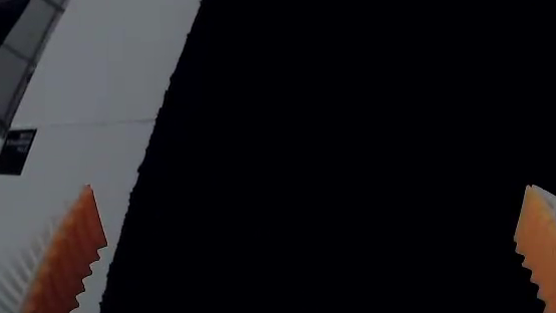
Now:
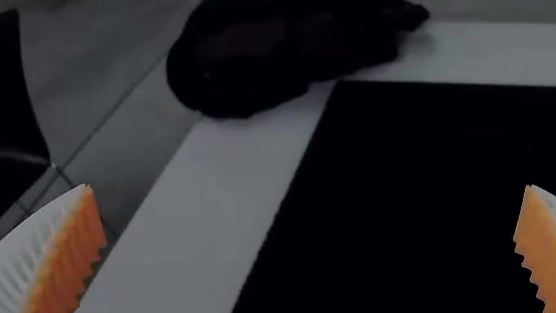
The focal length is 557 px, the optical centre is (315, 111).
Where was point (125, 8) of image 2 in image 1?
out of view
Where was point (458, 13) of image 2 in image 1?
out of view
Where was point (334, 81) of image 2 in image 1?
out of view
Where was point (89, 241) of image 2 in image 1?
on the gripper
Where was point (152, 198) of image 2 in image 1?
out of view
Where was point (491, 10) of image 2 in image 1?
out of view
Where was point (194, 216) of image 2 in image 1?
out of view
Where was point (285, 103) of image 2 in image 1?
out of view
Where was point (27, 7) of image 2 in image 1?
out of view
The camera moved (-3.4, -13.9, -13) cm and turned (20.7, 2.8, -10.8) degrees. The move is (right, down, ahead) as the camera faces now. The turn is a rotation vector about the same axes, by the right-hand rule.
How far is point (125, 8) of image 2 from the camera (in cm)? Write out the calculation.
In image 1: out of view, so can't triangulate
Depth ≈ 371.1 cm
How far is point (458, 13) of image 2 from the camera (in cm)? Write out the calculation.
In image 1: out of view, so can't triangulate
Depth ≈ 276.9 cm
